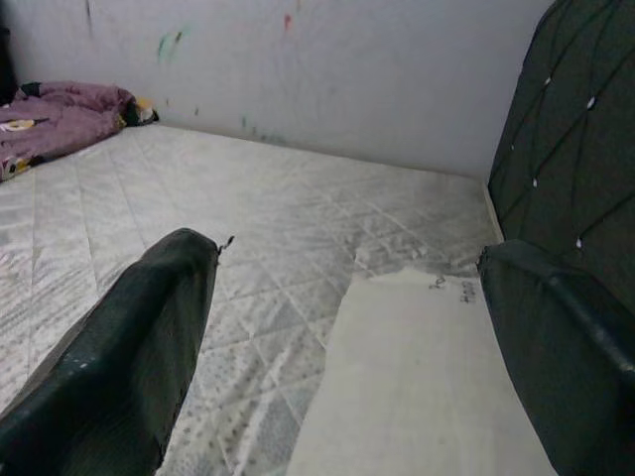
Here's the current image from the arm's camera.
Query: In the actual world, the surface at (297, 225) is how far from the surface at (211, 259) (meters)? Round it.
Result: ~0.82 meters.
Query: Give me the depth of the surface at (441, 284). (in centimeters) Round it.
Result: ~54 centimeters.
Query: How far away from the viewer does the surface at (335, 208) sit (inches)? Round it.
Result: ~39 inches.
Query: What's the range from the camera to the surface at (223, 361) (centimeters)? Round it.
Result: ~57 centimeters.
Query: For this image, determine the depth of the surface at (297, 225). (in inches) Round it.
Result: ~36 inches.
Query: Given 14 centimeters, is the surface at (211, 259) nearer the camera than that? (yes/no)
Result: Yes.
